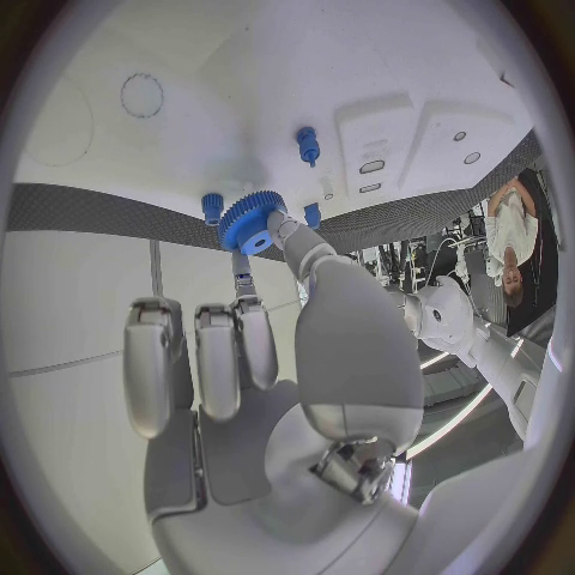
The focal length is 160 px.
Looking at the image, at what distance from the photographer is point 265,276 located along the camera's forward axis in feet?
4.300

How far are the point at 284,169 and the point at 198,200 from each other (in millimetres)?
91

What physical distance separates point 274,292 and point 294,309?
212 millimetres

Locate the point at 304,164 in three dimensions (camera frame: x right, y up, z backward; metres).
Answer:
(0.021, 0.087, -0.127)

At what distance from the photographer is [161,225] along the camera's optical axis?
0.558ft

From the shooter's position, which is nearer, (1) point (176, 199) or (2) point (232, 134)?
(2) point (232, 134)

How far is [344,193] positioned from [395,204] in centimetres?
12.4

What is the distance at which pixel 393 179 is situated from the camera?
14.2 cm

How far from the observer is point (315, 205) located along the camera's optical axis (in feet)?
0.655

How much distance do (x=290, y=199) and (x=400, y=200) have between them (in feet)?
0.615

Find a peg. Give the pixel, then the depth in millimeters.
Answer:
(308, 144), 93 millimeters

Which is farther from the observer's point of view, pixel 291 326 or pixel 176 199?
pixel 291 326

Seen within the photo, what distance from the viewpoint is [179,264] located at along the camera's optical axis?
92.6 cm

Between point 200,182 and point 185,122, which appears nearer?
point 185,122

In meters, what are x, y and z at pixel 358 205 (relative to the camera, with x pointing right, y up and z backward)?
(0.116, 0.100, -0.217)

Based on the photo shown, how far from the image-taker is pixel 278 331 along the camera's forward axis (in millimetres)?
1327

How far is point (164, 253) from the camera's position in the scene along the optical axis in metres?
0.873

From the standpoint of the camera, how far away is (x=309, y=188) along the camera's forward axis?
0.167 meters

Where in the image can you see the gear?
[253,221]
